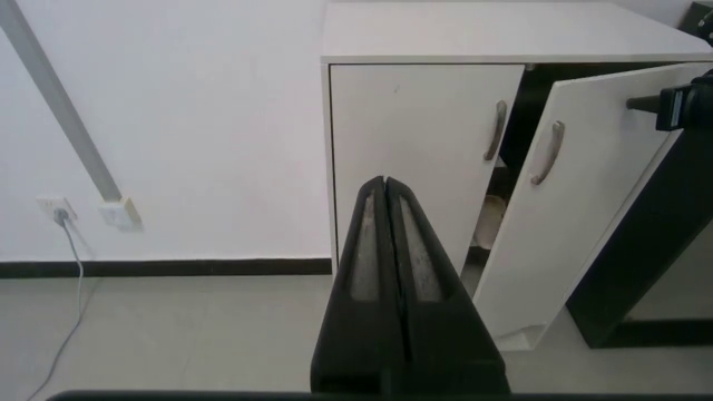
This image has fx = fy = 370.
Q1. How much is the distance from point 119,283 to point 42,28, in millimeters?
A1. 758

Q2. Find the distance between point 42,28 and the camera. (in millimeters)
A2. 694

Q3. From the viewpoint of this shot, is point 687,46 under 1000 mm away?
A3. yep

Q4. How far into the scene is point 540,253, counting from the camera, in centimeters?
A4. 67.9

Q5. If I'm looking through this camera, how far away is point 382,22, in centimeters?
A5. 54.4

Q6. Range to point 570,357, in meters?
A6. 0.985

